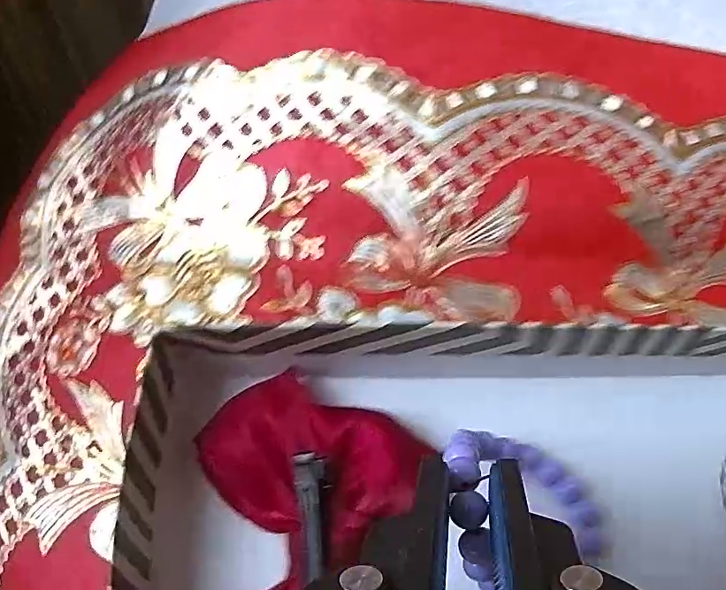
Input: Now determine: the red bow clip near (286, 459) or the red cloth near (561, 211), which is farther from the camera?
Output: the red cloth
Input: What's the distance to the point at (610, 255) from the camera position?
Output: around 0.204 m
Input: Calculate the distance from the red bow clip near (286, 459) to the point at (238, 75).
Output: around 0.172 m
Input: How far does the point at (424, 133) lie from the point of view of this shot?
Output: around 0.218 m
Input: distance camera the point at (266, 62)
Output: around 0.234 m
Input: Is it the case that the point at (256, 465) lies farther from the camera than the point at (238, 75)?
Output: no
